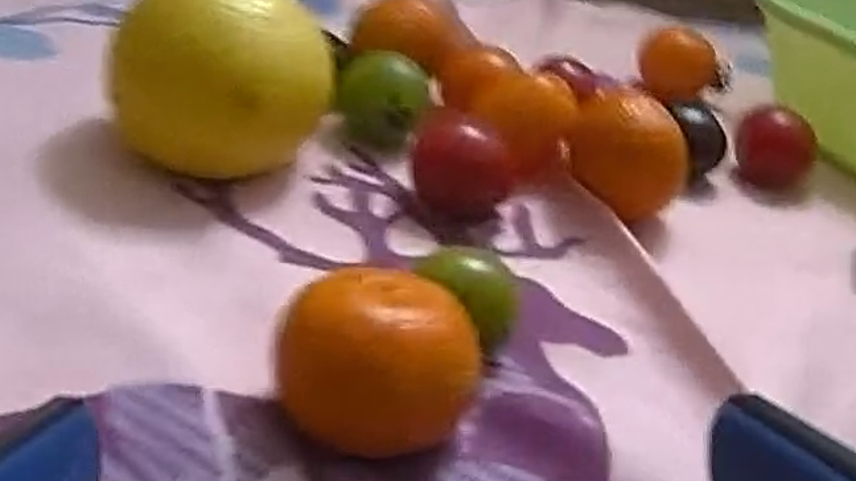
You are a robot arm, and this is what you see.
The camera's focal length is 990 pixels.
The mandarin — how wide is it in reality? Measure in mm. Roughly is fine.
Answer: 40 mm
